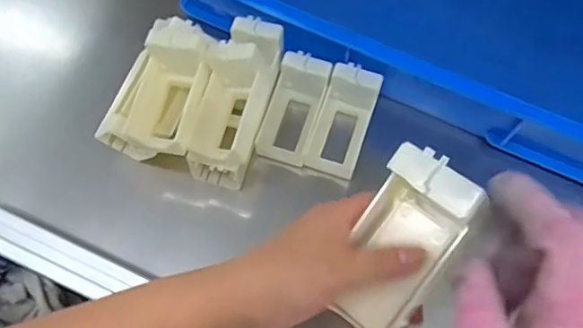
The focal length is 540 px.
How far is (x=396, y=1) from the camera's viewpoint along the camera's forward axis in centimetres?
68.1

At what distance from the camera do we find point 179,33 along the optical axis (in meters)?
0.488

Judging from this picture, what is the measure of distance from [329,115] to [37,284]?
1.038 ft

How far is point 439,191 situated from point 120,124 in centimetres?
30.4

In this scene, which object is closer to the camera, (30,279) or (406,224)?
(406,224)

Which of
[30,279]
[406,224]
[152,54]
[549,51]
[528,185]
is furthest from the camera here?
[549,51]

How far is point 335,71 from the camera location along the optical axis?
54.1cm

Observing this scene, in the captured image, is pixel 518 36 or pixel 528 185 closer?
pixel 528 185

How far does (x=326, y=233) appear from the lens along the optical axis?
0.962 feet

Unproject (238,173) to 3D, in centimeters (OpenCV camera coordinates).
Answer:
(-5.1, 0.9, 51.3)

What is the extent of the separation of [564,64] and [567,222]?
0.488 meters

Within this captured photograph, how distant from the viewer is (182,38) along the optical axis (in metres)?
0.489

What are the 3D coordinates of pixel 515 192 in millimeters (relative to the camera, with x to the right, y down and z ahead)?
(100, 13, 243)

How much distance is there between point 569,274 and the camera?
0.728ft

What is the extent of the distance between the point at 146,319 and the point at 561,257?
0.669 ft

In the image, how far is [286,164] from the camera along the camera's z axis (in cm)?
55.3

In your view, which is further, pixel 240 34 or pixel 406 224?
pixel 240 34

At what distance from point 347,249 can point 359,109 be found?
0.296 meters

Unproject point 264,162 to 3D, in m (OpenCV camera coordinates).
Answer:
(-0.030, -0.001, 0.597)

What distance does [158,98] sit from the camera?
1.648 ft

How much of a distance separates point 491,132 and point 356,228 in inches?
12.77

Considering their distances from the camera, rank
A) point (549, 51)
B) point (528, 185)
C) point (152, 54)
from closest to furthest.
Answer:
point (528, 185)
point (152, 54)
point (549, 51)

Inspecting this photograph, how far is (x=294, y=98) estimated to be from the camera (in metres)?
0.572
